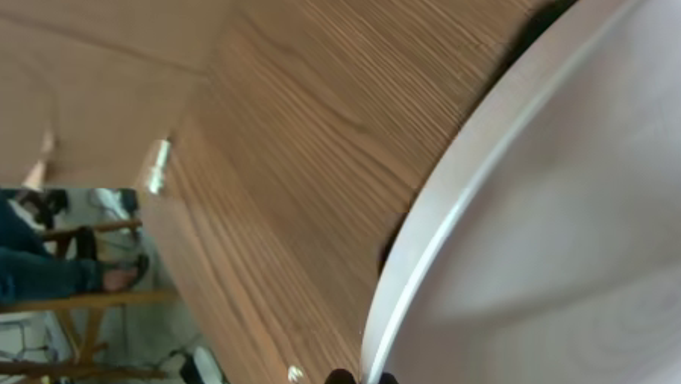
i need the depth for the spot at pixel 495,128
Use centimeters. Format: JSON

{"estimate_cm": 7.5}

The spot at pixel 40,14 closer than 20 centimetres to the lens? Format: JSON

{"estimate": false}

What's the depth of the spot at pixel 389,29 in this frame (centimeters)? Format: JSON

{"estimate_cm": 34.6}

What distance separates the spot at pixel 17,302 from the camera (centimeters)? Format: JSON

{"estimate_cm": 143.6}

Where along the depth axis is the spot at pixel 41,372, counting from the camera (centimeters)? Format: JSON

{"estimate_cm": 182.8}

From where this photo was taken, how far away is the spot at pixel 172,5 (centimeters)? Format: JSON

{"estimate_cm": 42.5}

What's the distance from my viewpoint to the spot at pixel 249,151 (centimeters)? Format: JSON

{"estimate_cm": 43.8}

